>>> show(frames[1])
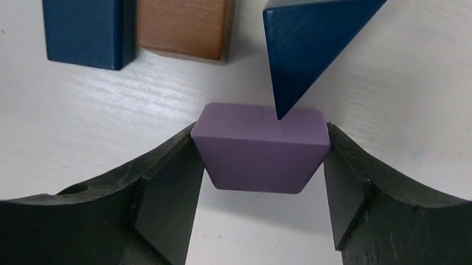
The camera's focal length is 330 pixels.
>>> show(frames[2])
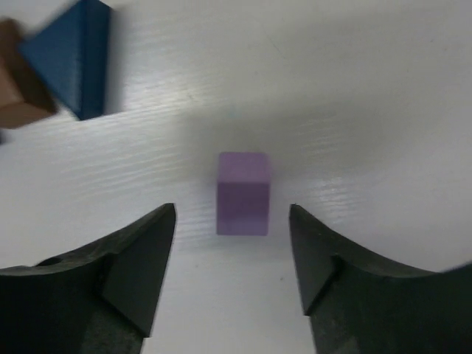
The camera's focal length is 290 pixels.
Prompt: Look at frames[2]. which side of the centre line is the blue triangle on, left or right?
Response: left

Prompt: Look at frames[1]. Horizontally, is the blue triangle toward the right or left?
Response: right

